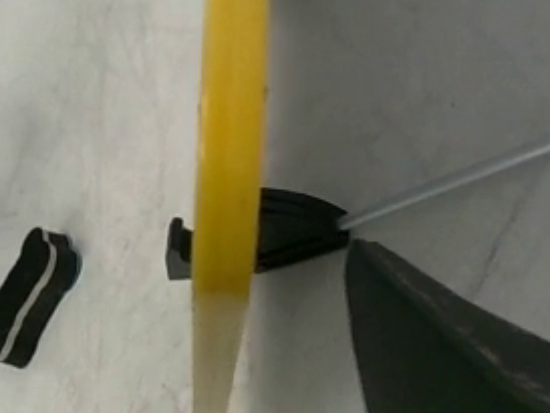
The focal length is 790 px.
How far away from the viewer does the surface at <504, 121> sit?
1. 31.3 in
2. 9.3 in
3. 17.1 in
2
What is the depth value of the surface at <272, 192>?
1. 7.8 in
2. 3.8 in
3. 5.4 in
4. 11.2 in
4
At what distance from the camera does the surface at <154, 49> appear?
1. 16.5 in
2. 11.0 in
1
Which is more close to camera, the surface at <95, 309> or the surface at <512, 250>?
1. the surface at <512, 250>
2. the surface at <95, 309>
1
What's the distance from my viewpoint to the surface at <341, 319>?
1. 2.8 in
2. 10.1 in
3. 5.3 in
2
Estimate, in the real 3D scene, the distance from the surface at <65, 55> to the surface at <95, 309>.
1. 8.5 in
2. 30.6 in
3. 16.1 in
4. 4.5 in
1
